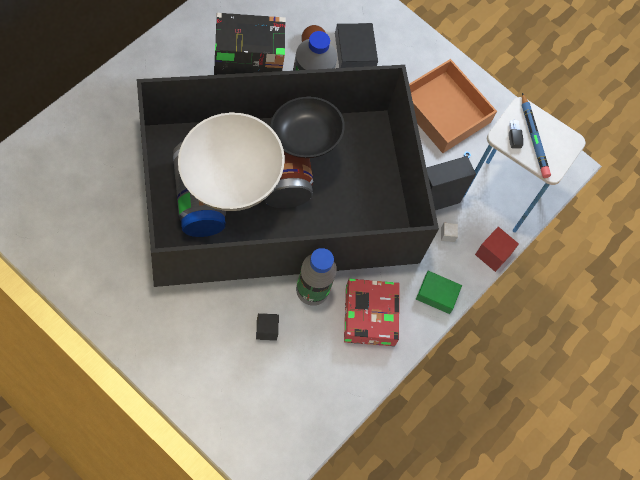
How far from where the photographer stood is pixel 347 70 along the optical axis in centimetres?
144.3

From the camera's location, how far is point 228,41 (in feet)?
4.568

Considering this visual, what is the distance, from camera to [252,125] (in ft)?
4.580

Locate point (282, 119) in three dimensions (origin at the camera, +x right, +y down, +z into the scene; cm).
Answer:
(-5.3, -17.0, 143.8)

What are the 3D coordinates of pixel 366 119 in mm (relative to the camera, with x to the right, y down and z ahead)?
(71, -184, 1551)

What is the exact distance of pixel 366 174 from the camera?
151.3cm

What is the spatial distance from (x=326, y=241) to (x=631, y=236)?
1193mm

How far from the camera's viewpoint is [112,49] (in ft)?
5.807

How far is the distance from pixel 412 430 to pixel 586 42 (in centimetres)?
109.1

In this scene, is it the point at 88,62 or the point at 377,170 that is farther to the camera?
the point at 88,62

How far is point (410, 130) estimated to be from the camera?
4.720 feet

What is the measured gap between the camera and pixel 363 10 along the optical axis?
163.7 cm

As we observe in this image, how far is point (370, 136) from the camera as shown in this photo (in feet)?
5.052

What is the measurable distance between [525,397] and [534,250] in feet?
1.116

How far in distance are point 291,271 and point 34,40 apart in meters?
0.548

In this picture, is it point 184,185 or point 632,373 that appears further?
point 632,373

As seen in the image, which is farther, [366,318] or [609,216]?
[609,216]
